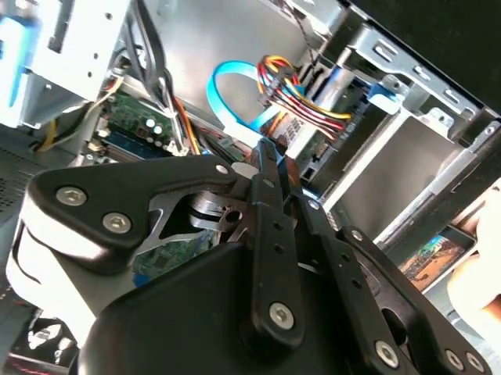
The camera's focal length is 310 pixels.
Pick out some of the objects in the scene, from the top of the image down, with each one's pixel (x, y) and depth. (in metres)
black cable bundle: [156, 79]; 0.217 m
multicolored wire bundle: [278, 80]; 0.167 m
green circuit board: [128, 115]; 0.315 m

